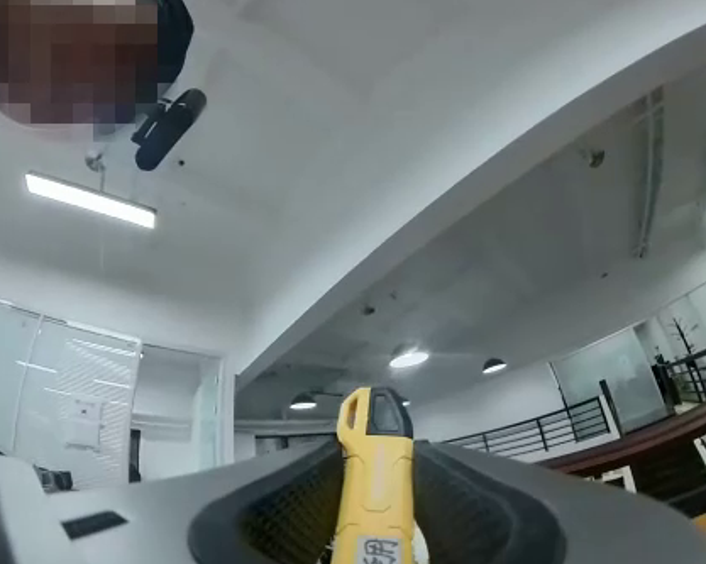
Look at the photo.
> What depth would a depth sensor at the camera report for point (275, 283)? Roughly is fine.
2.6 m
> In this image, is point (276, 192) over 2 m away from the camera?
yes
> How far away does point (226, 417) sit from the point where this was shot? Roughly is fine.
2.3 m
